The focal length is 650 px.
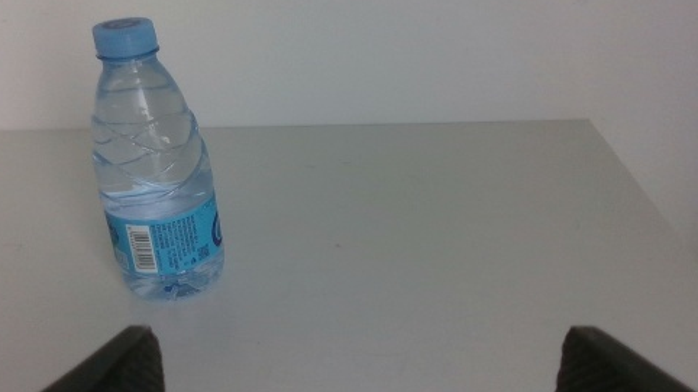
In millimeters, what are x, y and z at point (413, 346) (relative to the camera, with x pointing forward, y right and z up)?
(362, 35, -83)

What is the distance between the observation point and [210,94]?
2.028ft

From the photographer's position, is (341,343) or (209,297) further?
(209,297)

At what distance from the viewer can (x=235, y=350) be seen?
361 mm

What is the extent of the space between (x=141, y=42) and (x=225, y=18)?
0.257 metres

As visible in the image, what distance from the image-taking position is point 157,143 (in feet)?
1.171

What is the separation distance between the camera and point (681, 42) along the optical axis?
1.963 feet

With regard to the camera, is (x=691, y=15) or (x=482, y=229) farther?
(x=691, y=15)

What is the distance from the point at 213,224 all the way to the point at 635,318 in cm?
25.1

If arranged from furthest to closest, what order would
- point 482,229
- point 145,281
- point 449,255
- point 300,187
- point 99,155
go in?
1. point 300,187
2. point 482,229
3. point 449,255
4. point 145,281
5. point 99,155

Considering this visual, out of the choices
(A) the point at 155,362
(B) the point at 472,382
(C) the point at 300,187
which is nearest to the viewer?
(A) the point at 155,362

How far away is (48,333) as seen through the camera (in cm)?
37.8

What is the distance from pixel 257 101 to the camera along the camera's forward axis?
0.622 m

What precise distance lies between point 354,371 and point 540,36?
1.251 feet

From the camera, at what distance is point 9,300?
40.7 centimetres

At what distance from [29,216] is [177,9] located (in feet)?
0.716

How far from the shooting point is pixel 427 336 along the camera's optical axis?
1.212 ft

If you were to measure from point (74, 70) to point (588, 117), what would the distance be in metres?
0.487

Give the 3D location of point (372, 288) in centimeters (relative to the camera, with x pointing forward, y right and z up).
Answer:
(41.1, 1.5, -5.8)

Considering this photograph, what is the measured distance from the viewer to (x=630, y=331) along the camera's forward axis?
0.370m

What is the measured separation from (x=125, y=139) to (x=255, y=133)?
0.291 m

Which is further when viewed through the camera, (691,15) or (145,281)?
(691,15)

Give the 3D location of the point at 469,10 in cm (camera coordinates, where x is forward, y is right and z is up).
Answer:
(58.0, 10.5, 16.2)
